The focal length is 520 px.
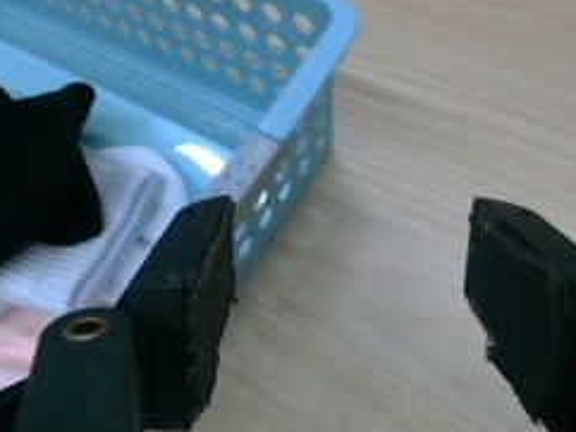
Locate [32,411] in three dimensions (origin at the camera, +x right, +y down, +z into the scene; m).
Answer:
(-0.027, 0.021, 0.056)

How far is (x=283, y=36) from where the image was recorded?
0.212 m

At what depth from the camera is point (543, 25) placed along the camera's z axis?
0.278 metres

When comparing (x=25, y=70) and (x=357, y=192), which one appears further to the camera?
(x=25, y=70)

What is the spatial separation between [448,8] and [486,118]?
0.082 meters

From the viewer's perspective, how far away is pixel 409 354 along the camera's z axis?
0.203 meters

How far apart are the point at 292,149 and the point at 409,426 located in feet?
0.368

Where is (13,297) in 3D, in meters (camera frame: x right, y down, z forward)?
(-0.105, 0.031, 0.203)

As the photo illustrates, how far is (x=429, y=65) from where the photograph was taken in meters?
0.273

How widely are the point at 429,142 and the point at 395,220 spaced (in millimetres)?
47

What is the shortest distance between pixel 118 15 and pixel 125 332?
0.806 ft

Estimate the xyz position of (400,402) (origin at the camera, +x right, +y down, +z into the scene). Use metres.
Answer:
(0.042, 0.070, 0.195)

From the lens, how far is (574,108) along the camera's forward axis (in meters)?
0.249

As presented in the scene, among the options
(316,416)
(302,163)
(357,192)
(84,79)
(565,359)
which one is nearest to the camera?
(565,359)

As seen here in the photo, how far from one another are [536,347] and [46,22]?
1.101 ft

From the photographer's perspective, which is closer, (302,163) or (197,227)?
(197,227)

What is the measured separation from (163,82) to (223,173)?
0.499ft

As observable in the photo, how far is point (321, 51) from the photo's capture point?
0.568 ft

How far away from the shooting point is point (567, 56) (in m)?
0.265

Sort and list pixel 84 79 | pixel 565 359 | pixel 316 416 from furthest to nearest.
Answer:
pixel 84 79 → pixel 316 416 → pixel 565 359

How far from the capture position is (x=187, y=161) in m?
0.257

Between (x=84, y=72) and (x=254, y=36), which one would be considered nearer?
(x=254, y=36)

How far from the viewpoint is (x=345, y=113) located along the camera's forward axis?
0.263 meters
